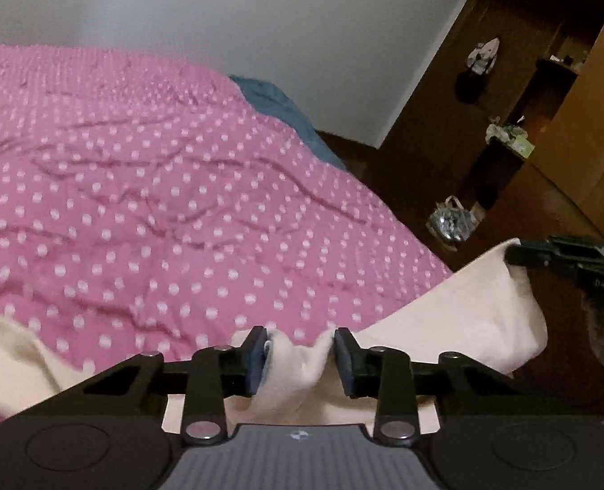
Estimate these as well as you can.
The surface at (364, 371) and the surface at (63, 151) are 36 cm apart.
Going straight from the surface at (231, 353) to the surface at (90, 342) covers 16 cm.
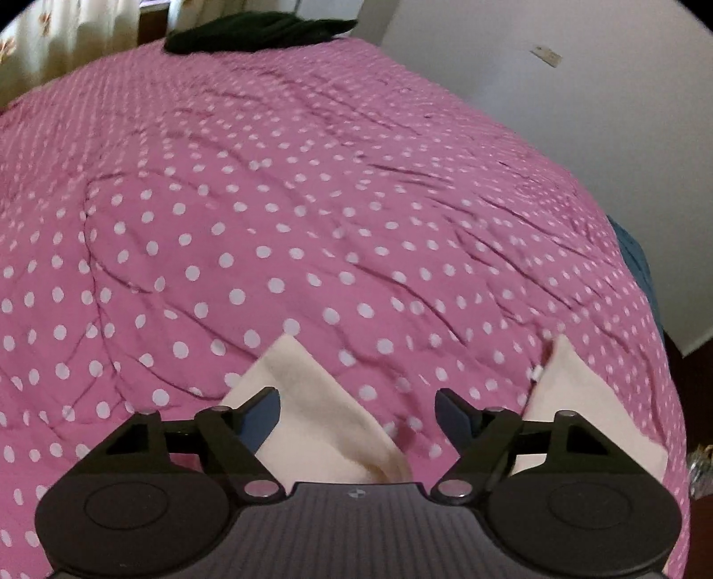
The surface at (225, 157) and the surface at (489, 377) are 28 cm apart.
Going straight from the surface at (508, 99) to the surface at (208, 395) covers 203 cm.
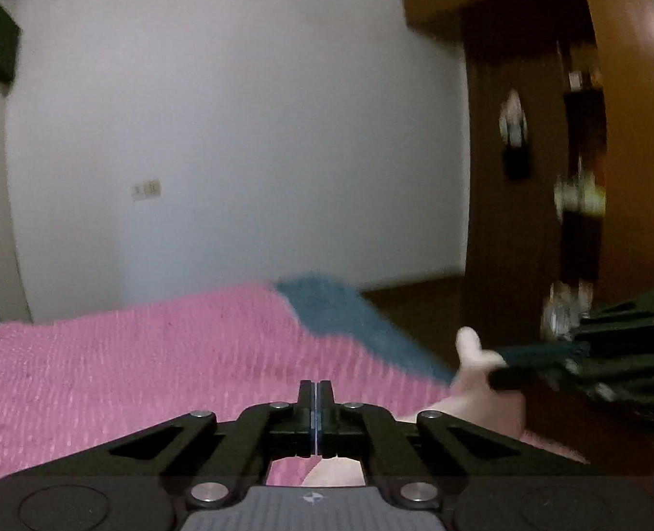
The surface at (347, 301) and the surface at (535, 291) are 175 cm apart.
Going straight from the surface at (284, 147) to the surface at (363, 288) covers 114 cm.
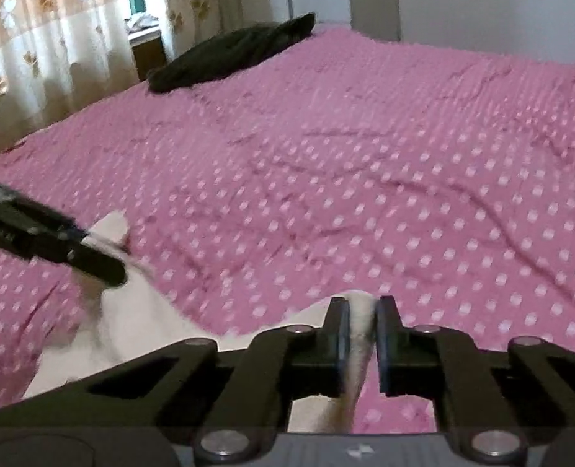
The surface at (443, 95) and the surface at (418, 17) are 153 cm apart.
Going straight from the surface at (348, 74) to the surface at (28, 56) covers 151 cm.
